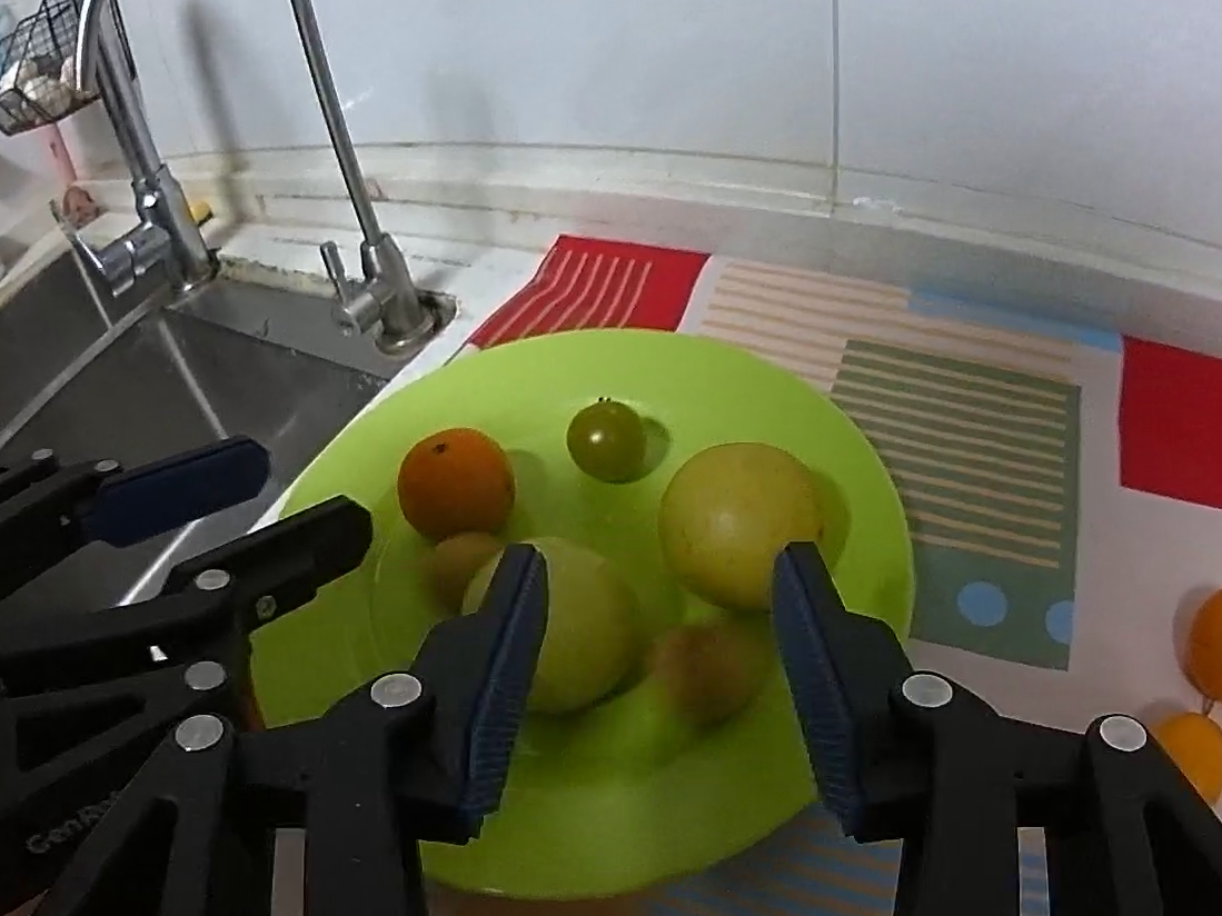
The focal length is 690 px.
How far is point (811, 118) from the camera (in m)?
0.29
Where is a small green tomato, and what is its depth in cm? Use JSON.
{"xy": [606, 438], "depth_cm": 23.4}
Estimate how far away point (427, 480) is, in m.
0.21
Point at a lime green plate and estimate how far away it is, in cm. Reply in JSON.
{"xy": [826, 435], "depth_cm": 23.2}
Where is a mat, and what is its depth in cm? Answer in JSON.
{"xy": [1206, 435], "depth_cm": 21.9}
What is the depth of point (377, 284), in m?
0.34
